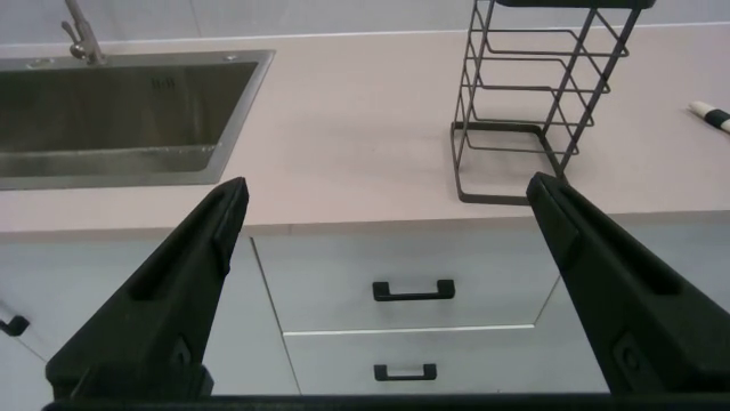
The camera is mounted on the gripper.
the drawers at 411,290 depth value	47.7 centimetres
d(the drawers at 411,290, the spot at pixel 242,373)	36.0 centimetres
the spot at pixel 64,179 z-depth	43.6 centimetres
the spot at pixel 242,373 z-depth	63.8 centimetres
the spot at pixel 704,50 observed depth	63.7 centimetres
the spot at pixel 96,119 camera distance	75.9 centimetres
